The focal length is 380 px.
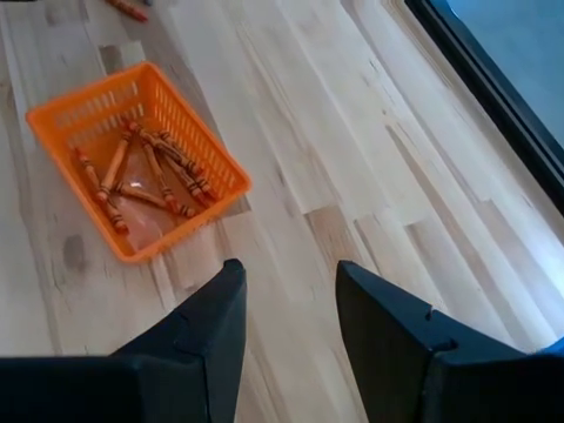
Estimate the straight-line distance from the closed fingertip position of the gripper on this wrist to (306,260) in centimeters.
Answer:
23.3

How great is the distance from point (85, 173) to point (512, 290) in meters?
0.41

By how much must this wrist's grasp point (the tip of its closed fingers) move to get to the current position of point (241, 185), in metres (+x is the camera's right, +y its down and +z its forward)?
(-0.037, -0.039, 0.191)

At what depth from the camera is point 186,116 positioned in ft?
1.05

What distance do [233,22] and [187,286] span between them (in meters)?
0.32

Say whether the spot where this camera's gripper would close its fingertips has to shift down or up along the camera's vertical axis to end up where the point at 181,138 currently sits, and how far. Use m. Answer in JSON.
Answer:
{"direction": "up", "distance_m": 0.085}

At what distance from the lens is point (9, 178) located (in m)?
0.31

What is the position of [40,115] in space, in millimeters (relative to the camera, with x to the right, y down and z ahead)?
(-189, -75, 285)

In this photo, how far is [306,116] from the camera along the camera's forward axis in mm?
410

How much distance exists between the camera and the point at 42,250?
0.29 metres

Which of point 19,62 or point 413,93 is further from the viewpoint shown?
point 413,93

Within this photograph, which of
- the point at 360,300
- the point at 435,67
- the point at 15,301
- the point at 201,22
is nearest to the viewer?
the point at 360,300

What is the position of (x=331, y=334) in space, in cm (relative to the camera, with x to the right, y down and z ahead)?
(4.1, 10.2, 31.8)

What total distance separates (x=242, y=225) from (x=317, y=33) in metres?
0.28

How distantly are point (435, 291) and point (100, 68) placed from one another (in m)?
0.40

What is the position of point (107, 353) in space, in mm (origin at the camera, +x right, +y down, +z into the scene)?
(-130, 106, 275)

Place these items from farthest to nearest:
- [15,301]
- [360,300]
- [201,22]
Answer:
[201,22] > [15,301] > [360,300]

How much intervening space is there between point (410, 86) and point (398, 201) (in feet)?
0.53

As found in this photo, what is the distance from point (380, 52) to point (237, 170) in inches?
11.43

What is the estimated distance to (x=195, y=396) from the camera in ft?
0.16

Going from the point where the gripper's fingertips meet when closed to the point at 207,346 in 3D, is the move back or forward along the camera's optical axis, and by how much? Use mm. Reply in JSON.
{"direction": "back", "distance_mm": 50}

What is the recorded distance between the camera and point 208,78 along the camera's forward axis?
406mm

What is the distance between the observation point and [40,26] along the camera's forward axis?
1.276ft

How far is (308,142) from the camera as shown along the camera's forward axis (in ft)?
1.30

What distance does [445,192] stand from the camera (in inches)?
15.97

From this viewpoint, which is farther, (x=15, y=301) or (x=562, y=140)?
(x=562, y=140)
